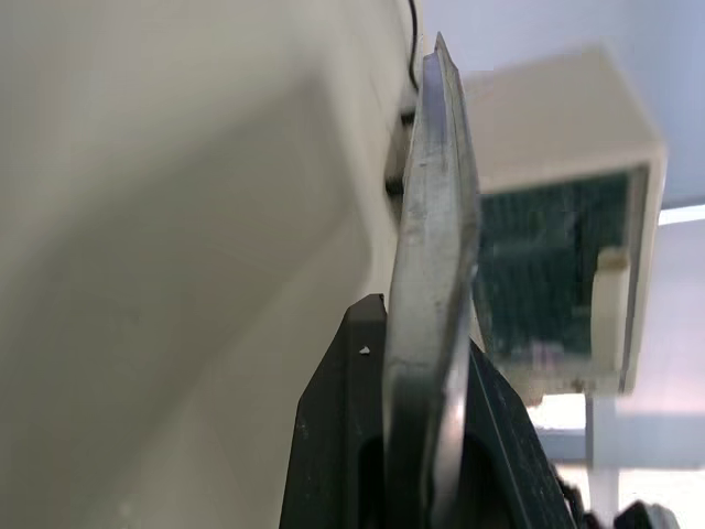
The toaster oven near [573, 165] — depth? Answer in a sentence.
I'd say 29.5 cm.

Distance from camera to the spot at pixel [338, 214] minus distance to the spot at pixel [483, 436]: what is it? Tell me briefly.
Something like 19.9 cm.

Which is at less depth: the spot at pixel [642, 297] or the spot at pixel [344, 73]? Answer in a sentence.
The spot at pixel [344, 73] is nearer.

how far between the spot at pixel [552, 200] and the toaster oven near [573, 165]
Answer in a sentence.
It's about 3.2 cm.

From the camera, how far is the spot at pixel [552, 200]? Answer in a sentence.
It's roughly 31.9 cm from the lens.

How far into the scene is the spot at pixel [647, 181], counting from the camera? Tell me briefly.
Somewhere near 28.3 cm.

